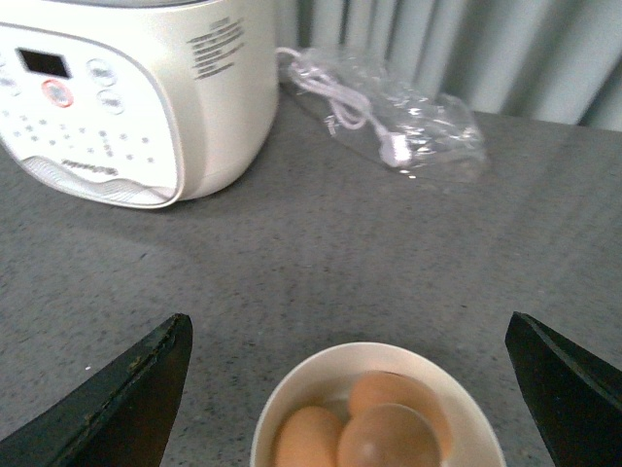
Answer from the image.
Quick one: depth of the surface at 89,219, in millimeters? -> 328 millimeters
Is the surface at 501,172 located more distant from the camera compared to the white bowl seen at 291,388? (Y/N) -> Y
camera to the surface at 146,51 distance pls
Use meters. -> 0.221 meters
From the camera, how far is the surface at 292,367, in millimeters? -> 250 millimeters
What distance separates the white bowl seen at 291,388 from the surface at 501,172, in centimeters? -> 33.9 centimeters
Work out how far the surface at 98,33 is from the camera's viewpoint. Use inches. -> 8.4 inches
